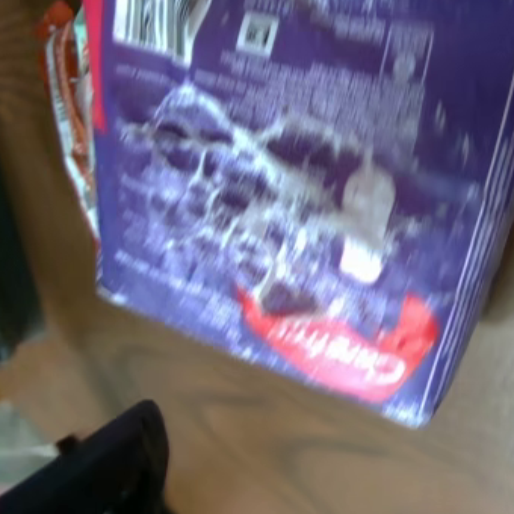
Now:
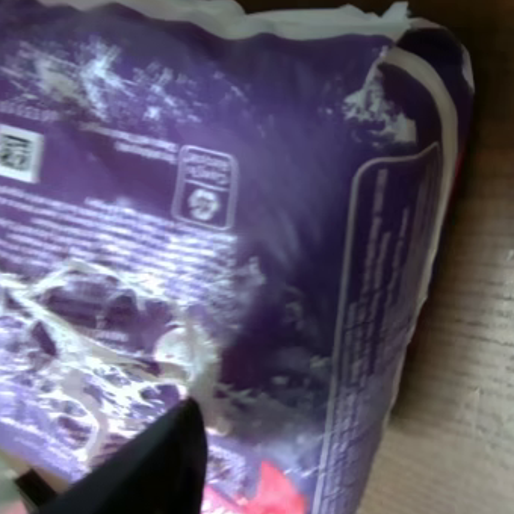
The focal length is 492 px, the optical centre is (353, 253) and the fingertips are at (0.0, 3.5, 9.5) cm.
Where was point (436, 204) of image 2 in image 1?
out of view
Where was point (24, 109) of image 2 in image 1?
[268, 2]
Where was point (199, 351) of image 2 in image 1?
[378, 188]
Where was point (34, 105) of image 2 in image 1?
out of view
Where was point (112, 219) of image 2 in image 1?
[330, 80]
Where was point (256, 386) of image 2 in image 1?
[422, 214]
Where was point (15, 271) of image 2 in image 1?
[248, 121]
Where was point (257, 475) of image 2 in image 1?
[399, 308]
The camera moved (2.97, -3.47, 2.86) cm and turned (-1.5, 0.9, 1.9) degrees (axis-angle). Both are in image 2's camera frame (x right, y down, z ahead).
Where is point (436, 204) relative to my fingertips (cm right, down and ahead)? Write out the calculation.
In image 1: out of view, so can't triangulate
Estimated depth: about 8.0 cm
Right of the camera = (x - centre x) * depth / focal length = (436 - 353) * 8.0 / 492 = 1.3 cm
Down from the camera = (y - centre y) * depth / focal length = (204 - 253) * 8.0 / 492 = -0.8 cm
From the fingertips = (right, down, depth) - fingertips = (1.3, -0.8, 8.0) - (0.0, 3.5, 9.5) = (1.3, -4.3, -1.5) cm
Would closing now pinch that exact spot? no
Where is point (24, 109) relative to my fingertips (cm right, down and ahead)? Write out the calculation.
In image 1: (268, 2)
Lens distortion: small
Corrected for the turn = (268, 2) rotated by (1.5, -0.9, -1.9) degrees = (250, -12)
Disparity in x = 250 - 24 = 226 px
Pixels from centre = 250 - 353 = -103 px
Depth = (focal length * move right - pixels from centre * move ahead) / disparity = (492 * 2.97 - (-103) * 2.86) / 226 = (1461.24 - (-294.58)) / 226 = 1755.82 / 226 = 7.8 cm
Right of the camera = (x - centre x) * depth / focal length = (24 - 353) * 7.8 / 492 = -5.2 cm
Down from the camera = (y - centre y) * depth / focal length = (109 - 253) * 7.8 / 492 = -2.3 cm
From the fingertips = (right, down, depth) - fingertips = (-5.2, -2.3, 7.8) - (0.0, 3.5, 9.5) = (-5.2, -5.8, -1.7) cm
Would closing now pinch that exact spot? no
